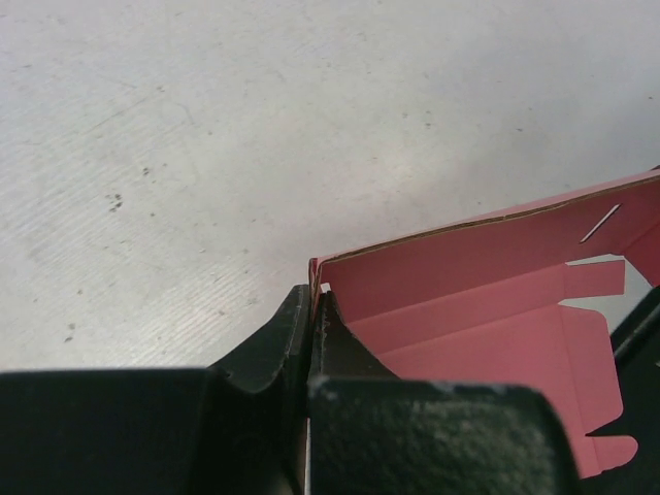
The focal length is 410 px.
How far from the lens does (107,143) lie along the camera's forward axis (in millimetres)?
250

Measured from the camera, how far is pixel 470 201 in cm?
27.9

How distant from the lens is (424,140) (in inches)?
11.18

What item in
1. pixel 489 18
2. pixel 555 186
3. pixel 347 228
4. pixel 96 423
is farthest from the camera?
pixel 489 18

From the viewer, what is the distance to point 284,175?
263mm

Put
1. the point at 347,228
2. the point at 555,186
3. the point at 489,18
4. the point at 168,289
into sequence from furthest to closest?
the point at 489,18
the point at 555,186
the point at 347,228
the point at 168,289

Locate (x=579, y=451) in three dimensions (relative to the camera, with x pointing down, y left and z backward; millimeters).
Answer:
(110, -138, -220)

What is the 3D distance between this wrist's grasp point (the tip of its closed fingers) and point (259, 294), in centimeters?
10.1

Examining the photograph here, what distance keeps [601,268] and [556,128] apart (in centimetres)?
14.1

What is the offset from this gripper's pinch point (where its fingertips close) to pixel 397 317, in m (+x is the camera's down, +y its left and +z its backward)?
(0.017, -0.041, -0.062)

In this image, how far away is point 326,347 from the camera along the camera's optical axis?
9.0cm

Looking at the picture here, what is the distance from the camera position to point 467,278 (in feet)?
0.673

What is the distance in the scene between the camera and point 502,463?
29mm

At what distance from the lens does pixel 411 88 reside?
29.2cm

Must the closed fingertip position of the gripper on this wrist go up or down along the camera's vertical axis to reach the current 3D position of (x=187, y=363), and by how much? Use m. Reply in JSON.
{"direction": "down", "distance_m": 0.046}

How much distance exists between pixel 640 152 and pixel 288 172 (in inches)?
10.79

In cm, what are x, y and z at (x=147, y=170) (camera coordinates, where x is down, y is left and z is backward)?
(-5.0, 11.2, -25.0)

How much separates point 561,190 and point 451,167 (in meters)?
0.085

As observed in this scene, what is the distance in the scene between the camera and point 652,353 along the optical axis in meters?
0.275

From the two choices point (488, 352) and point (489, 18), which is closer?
point (488, 352)

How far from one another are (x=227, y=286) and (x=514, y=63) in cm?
27.3

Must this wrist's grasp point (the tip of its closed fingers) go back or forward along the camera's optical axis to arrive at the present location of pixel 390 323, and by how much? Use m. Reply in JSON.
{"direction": "forward", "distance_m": 0.062}

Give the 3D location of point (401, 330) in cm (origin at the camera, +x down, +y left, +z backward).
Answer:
(4.1, -3.9, -21.2)

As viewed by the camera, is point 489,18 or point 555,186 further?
point 489,18

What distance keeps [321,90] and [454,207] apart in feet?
0.402

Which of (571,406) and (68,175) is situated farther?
(68,175)

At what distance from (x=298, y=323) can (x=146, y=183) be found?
187 mm
